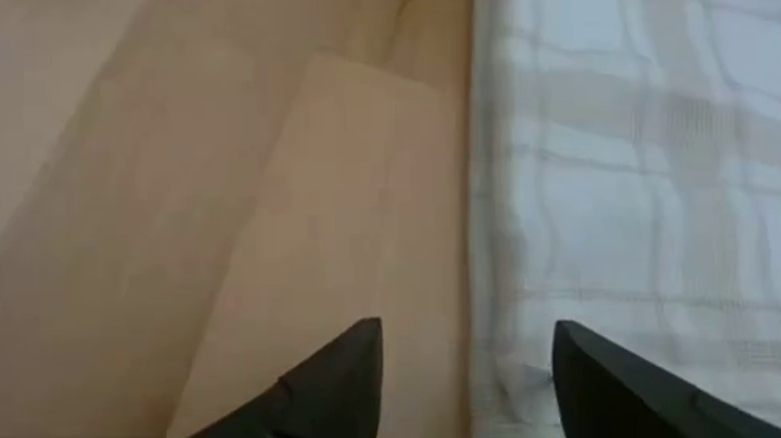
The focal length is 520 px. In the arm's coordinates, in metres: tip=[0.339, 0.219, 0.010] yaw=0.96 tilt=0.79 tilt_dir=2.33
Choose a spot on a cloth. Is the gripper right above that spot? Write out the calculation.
Cloth: at (700, 113)
Going straight down, the gripper lands at: (447, 357)
Gap right in the image: about 0.087 m
Gap up in the image: about 0.083 m
Image right, in the arm's axes = (cos(yaw), sin(yaw)) = (cos(0.96), sin(0.96)) = (0.574, 0.819)
Image up, in the arm's axes = (-sin(yaw), cos(yaw)) = (-0.819, 0.574)
Move = gap right * image right + gap up * image up = 0.087 * (0.574, 0.819) + 0.083 * (-0.819, 0.574) = (-0.018, 0.119) m
Goal = tip + move = (0.339, 0.219) + (-0.018, 0.119) = (0.321, 0.338) m
Length of the move = sqrt((-0.018)^2 + 0.119^2) = 0.120 m
Lined up (within 0.02 m)? 0.120 >= 0.02, so no
